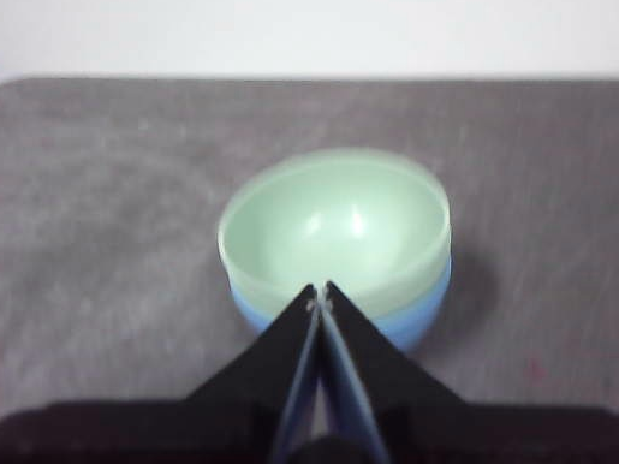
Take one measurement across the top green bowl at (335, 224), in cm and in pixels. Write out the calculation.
Real size ≈ 13.1 cm
Opposite edges: (218, 233), (450, 233)
Size in pixels = 450 - 218 = 232 px
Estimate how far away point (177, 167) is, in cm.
60.4
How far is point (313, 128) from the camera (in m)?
0.66
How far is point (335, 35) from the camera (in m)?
0.78
